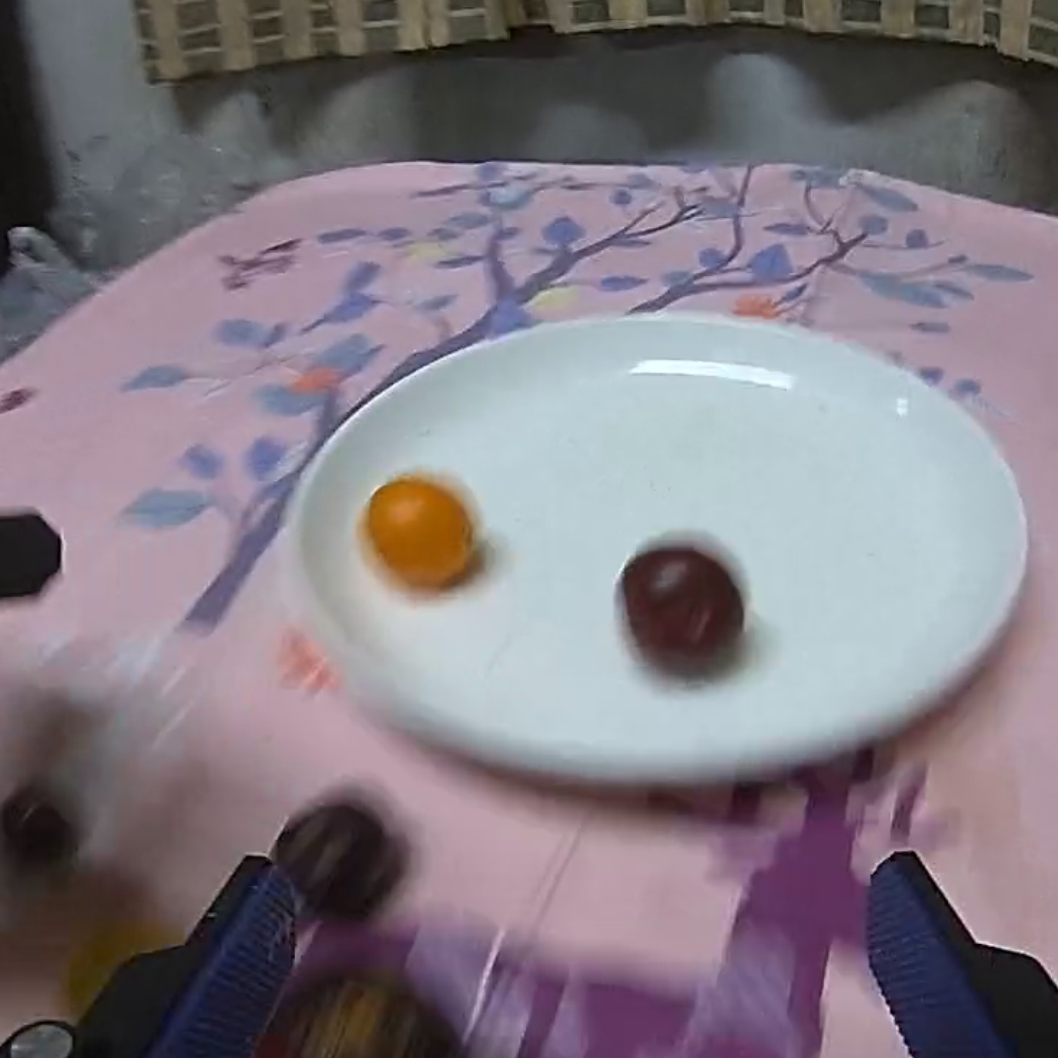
Would swinging the camera right bring the white plate located at (863,506) closer to the middle of the image?
A: no B: yes
B
Which side edge of the image, left or right, would the white plate located at (863,506) reach first if pushed sideways along the shortest route out?
A: left B: right
B
